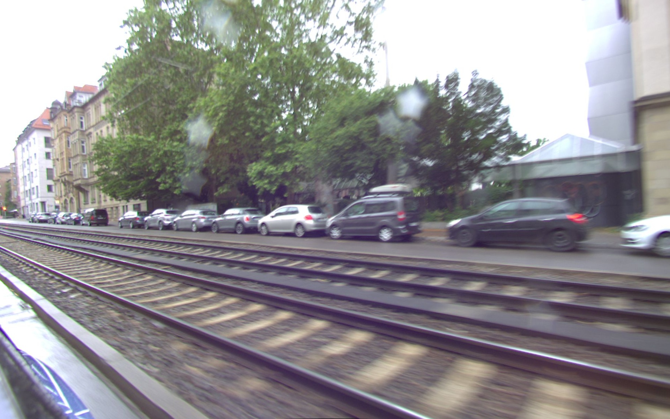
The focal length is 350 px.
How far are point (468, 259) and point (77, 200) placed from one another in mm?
67223

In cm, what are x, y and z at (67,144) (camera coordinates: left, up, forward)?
(4331, 1034, 5753)

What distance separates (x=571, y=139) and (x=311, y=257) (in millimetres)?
12982

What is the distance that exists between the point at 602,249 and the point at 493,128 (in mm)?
6249

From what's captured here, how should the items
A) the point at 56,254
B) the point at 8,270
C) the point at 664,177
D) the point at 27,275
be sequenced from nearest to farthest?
1. the point at 27,275
2. the point at 8,270
3. the point at 664,177
4. the point at 56,254

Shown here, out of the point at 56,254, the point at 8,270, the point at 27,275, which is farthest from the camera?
the point at 56,254

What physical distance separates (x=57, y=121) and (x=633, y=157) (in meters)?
75.2

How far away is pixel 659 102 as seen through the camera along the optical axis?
11.3 metres

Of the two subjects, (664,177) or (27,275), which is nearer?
(27,275)

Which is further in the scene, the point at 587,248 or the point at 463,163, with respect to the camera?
the point at 463,163

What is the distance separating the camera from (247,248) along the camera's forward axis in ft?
35.9

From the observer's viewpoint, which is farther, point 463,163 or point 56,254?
point 463,163

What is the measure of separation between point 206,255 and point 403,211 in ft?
22.8

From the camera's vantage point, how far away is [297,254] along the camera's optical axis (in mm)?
9468

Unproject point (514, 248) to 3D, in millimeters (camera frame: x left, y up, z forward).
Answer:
(-5344, -1128, 10080)

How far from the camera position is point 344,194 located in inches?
1138

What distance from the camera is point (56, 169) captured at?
64737 millimetres

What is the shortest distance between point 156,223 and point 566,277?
26185 mm

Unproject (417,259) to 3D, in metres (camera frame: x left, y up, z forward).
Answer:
(-2.02, -1.14, 8.07)

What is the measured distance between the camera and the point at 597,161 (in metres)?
14.0

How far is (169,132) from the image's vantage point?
28870 mm

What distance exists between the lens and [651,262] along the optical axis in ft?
26.8

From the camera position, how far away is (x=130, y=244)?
1552 centimetres
